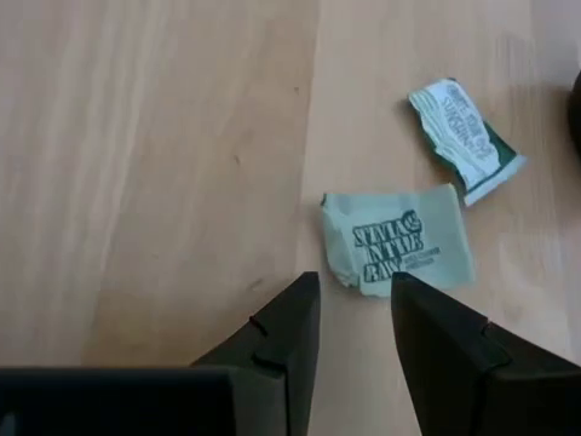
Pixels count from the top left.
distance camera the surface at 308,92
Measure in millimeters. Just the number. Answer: 131
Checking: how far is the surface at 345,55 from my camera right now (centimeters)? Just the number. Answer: 14.5
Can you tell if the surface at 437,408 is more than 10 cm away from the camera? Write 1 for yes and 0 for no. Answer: 0
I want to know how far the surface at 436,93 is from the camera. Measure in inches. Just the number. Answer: 6.1
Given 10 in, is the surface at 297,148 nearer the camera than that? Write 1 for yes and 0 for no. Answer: 1
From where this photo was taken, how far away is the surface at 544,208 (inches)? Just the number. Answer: 7.3
